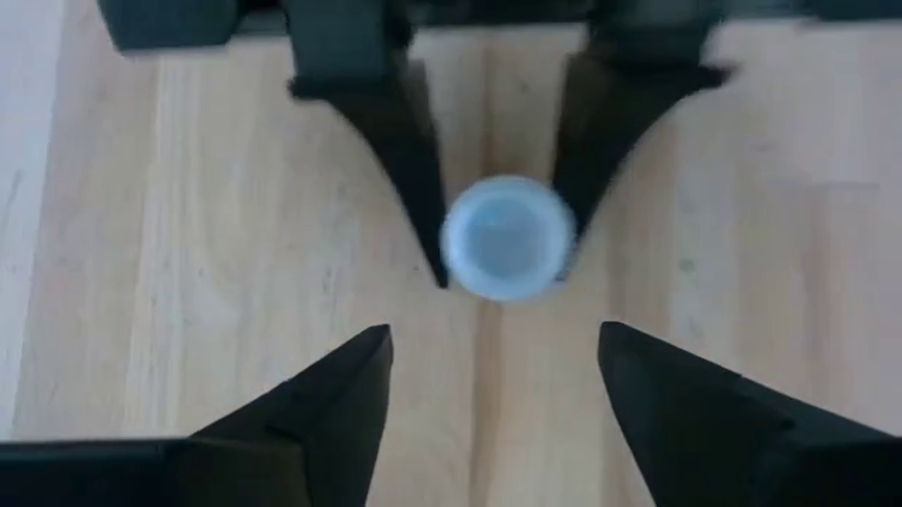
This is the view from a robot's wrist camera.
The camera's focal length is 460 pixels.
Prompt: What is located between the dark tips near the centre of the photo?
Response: It is a round, whitish object with a pale blue centre.

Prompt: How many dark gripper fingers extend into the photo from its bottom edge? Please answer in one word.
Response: Two

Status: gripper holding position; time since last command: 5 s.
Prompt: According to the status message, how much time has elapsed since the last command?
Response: 5 s

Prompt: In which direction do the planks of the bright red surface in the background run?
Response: The surface in the background is not bright red; it is light brown wood, with its grain running roughly from top to bottom.

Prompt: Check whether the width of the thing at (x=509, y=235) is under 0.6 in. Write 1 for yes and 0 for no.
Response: 0

